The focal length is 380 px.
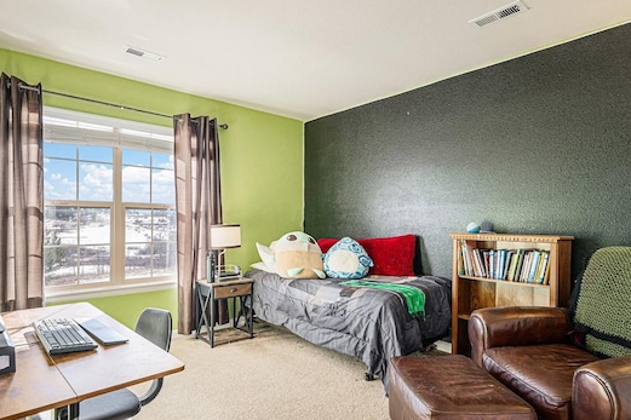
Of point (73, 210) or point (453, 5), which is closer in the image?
point (453, 5)

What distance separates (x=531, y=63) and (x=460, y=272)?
173 centimetres

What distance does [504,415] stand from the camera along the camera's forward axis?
1542 mm

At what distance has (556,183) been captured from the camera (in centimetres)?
294

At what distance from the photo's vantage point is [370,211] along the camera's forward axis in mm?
4236

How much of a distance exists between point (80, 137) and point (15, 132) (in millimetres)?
503

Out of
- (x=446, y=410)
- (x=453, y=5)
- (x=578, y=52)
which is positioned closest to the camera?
(x=446, y=410)

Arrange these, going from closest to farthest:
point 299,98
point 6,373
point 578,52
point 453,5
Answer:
point 6,373 < point 453,5 < point 578,52 < point 299,98

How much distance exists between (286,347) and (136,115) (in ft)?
8.53

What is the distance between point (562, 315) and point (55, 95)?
4060 mm

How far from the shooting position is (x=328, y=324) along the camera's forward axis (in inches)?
120

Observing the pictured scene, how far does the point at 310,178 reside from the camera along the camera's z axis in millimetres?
4937

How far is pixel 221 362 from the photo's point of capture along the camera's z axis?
3.05 meters

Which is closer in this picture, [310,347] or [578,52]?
[578,52]

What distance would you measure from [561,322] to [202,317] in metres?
3.00

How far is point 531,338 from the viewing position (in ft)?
7.54

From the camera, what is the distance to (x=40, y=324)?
151 centimetres

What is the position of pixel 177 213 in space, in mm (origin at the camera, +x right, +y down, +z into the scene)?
(-1368, 40, 3674)

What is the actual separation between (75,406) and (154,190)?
2868 millimetres

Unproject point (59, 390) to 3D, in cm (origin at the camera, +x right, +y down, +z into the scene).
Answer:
(-72, 51, 101)

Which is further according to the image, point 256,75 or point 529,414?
point 256,75

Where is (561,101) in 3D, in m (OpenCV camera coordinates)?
(1.82, -0.80, 2.93)

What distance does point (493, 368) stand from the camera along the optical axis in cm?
210
